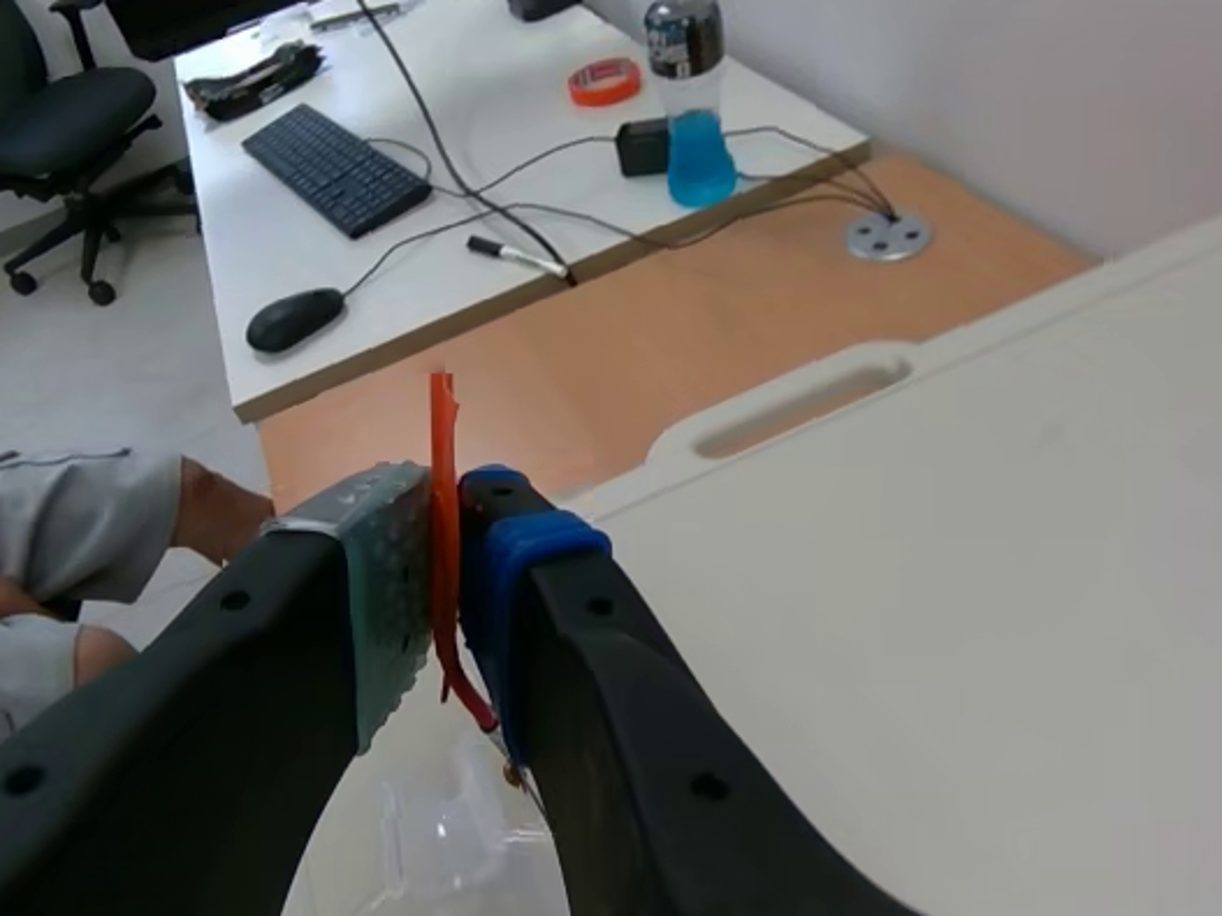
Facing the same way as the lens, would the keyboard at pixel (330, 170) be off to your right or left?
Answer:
left
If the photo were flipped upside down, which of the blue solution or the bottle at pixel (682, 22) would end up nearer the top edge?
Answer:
the blue solution
